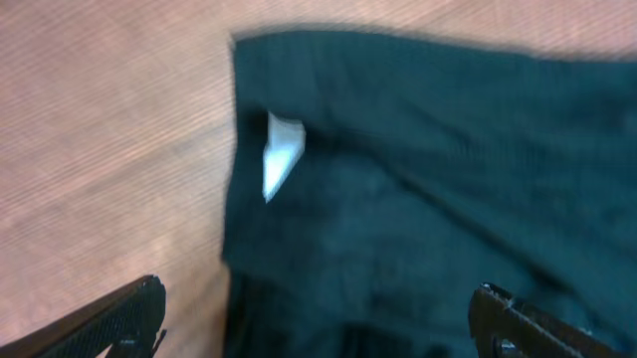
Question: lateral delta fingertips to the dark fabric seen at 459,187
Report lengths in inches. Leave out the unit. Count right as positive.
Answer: 4.0

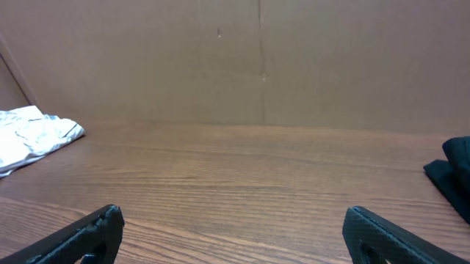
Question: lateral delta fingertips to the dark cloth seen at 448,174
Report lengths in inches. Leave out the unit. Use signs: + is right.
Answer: 13.0

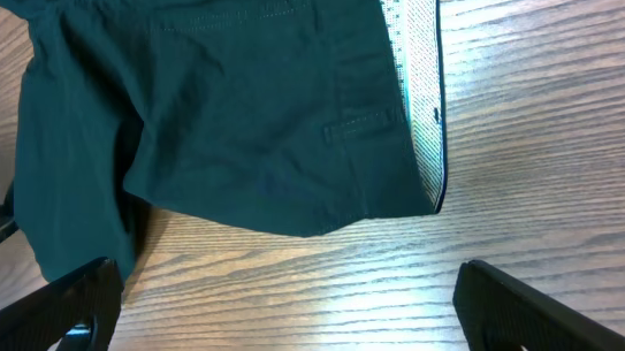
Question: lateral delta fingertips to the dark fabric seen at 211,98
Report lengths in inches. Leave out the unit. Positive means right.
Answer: -2.2

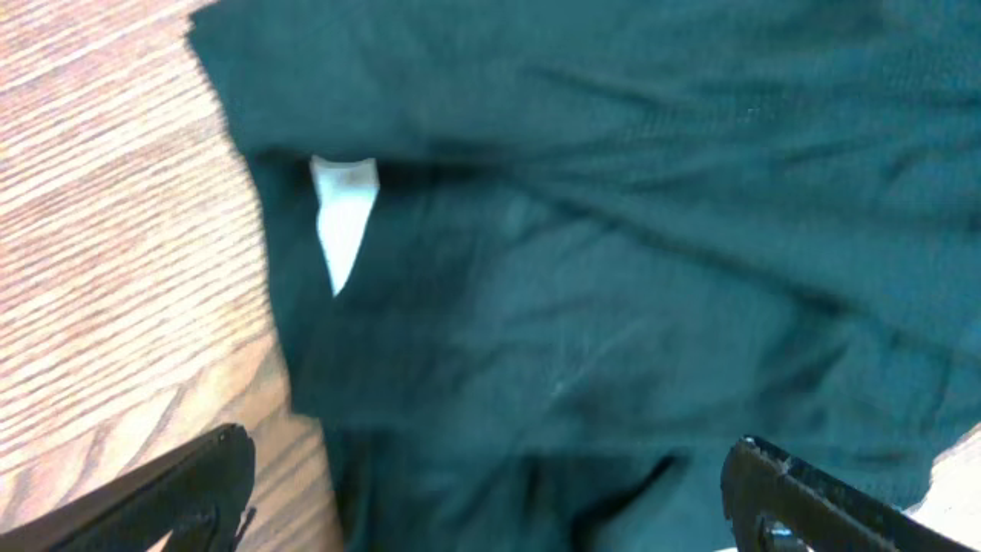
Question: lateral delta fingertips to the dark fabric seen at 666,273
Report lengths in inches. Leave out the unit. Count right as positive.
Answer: 3.0

